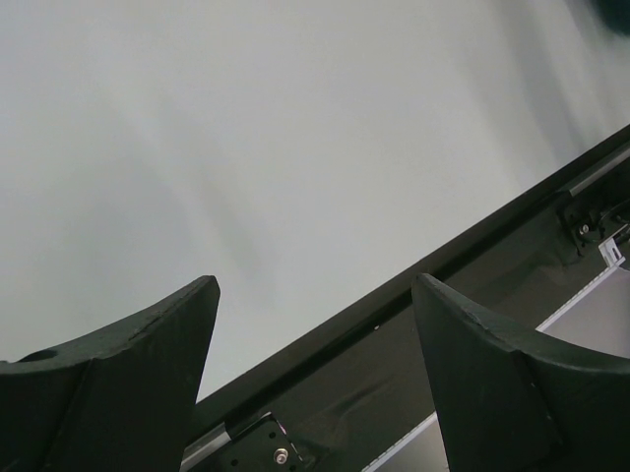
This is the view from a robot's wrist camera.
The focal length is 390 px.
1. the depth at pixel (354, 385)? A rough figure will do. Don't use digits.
fifteen inches
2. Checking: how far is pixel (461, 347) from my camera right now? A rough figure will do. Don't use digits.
four inches
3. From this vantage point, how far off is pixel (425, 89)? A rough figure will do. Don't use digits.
seventeen inches
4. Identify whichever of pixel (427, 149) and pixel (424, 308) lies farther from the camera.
pixel (427, 149)
